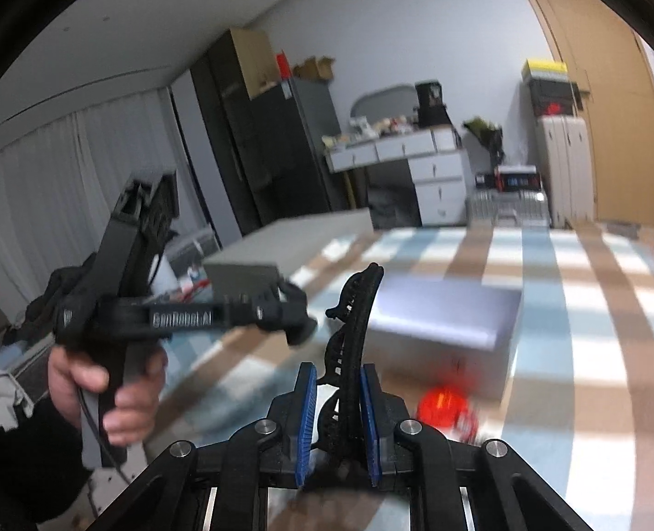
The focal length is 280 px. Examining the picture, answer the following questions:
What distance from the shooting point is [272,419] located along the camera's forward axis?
82mm

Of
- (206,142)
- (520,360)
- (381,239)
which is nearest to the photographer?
(520,360)

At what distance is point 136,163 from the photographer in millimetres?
2668

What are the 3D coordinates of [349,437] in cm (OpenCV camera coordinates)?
(0.8, 6.8, 9.7)

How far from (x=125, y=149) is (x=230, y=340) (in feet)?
11.314

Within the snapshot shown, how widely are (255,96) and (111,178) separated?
6.349ft

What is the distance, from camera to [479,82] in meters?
1.501

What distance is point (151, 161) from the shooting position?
9.181ft

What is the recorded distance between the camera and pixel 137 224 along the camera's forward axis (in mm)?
140

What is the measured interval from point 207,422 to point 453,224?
178.7 centimetres

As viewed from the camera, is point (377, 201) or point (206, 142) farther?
point (206, 142)

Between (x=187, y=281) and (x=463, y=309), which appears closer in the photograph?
(x=463, y=309)

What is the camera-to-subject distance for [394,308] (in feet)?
1.131

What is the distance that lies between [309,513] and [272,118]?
2409 mm

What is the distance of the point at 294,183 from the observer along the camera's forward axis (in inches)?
89.10

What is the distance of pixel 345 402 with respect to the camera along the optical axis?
0.102 metres

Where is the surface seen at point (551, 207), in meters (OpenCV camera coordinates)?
(1.267, -0.379, 1.222)

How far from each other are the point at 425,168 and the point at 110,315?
181.0 cm

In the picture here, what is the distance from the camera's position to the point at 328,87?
2.171 meters

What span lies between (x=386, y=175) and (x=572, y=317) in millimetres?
2172

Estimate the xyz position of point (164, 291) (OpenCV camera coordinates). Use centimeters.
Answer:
(-75.9, 10.1, 116.2)

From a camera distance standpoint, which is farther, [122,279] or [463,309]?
[463,309]

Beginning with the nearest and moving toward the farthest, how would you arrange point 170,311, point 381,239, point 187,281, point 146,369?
1. point 170,311
2. point 146,369
3. point 381,239
4. point 187,281
